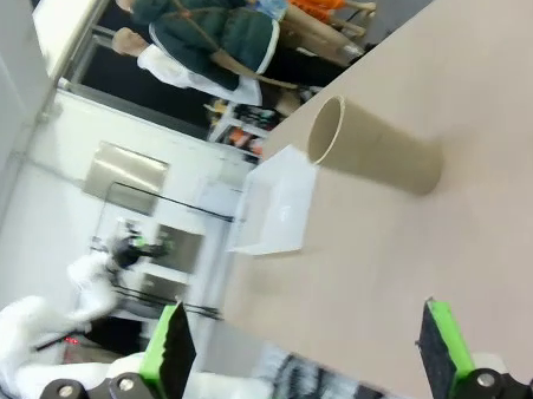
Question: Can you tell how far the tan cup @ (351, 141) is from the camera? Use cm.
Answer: 46.5

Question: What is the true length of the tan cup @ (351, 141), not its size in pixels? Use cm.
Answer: 17.0

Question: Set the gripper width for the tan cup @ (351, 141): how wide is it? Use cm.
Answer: 6.8

